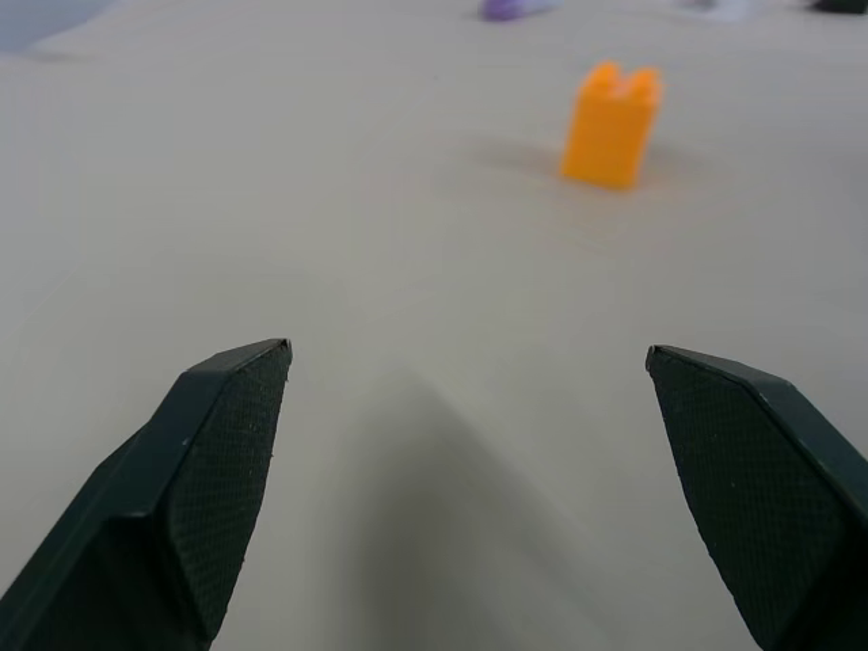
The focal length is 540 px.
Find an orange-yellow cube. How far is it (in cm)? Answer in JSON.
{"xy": [610, 122], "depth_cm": 22.1}
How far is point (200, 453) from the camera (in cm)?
6.4
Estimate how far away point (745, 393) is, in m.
0.07
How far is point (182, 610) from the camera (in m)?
0.06
